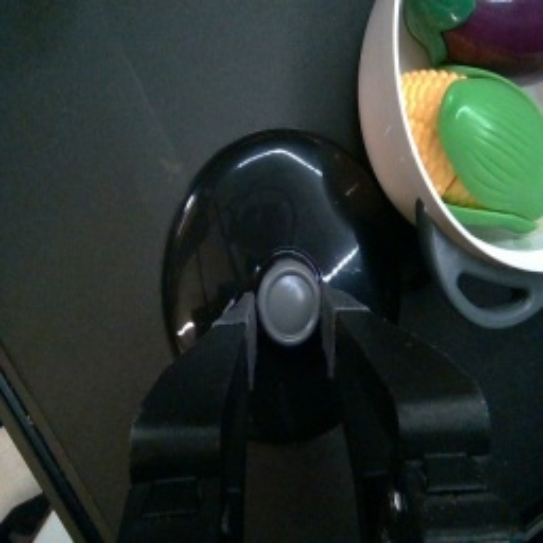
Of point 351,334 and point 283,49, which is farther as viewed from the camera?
point 283,49

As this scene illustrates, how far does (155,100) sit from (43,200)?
0.222 ft

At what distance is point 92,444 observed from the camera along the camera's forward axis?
0.563ft

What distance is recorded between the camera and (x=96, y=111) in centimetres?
16.6

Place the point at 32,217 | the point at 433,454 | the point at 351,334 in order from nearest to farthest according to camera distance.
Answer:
the point at 433,454, the point at 351,334, the point at 32,217

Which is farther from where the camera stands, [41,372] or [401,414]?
[41,372]

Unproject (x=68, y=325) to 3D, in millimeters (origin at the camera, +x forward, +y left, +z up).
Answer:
(168, 104, -21)

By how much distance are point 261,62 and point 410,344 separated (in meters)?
0.13

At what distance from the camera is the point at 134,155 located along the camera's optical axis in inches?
6.63

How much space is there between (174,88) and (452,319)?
0.571 feet

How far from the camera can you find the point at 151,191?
0.556ft

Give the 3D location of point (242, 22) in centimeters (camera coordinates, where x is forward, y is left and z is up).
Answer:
(17.2, 1.6, 9.6)

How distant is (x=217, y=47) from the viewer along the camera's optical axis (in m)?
0.17

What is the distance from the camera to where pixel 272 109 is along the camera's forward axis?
0.567 feet

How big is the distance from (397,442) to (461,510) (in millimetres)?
14

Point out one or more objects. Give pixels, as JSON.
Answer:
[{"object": "grey knob", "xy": [289, 298]}, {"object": "glossy black dome", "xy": [255, 213]}]

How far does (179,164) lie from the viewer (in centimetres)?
17.0

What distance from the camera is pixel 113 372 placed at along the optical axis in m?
0.17
